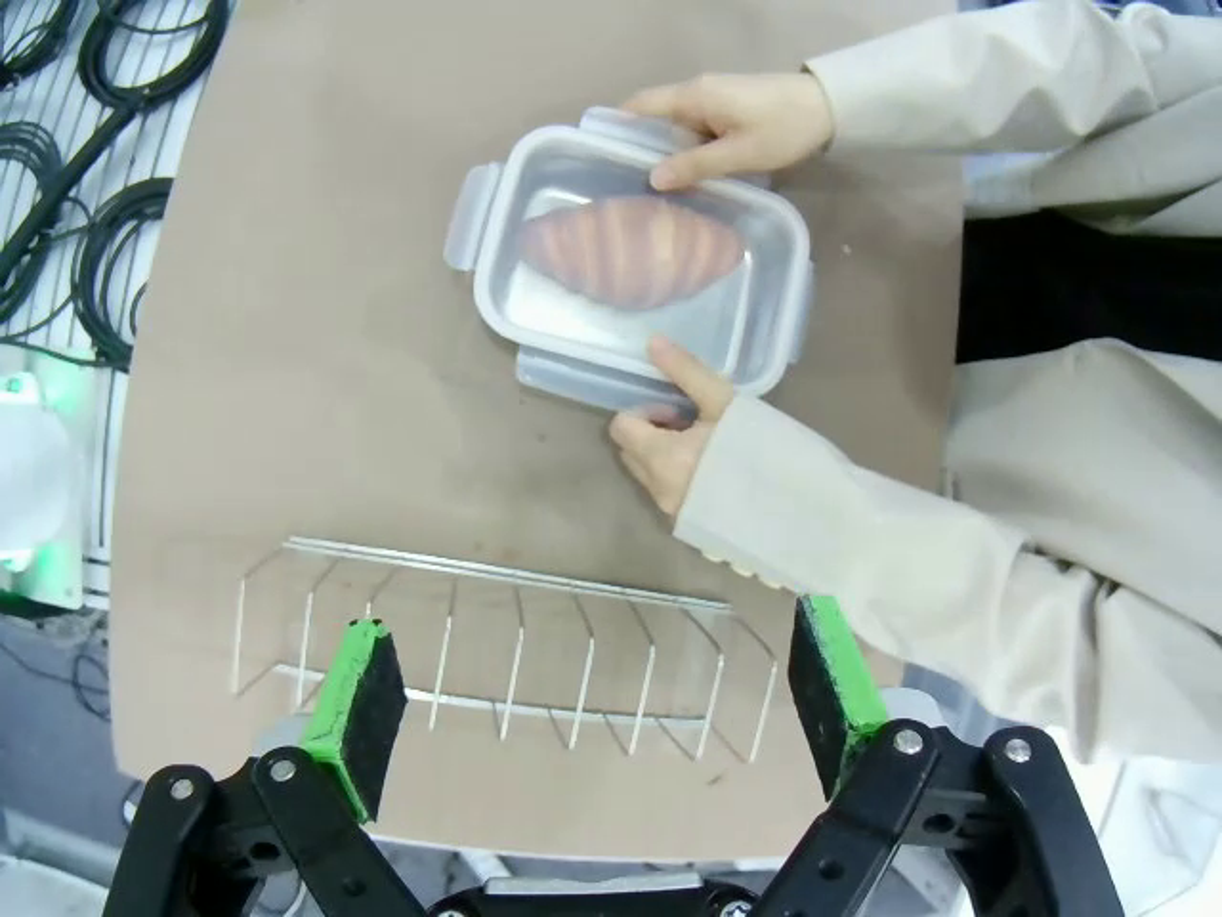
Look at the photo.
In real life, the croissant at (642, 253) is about 14 cm long.
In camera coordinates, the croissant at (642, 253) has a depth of 41 cm.
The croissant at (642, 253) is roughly 7 cm across.
